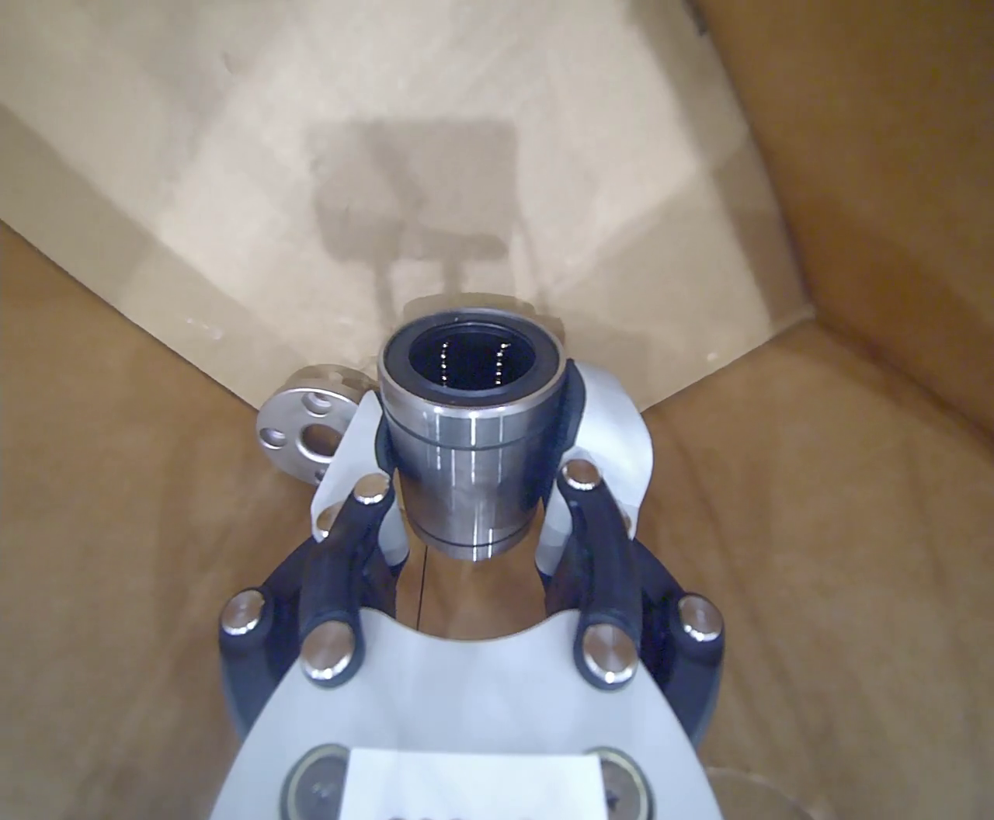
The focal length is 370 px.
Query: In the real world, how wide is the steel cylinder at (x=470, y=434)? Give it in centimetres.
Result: 5.4 centimetres
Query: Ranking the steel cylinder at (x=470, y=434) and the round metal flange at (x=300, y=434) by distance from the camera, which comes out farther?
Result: the round metal flange
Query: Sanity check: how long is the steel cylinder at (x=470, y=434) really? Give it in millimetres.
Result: 77 millimetres
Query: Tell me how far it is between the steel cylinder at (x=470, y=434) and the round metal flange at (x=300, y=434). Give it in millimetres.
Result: 98 millimetres
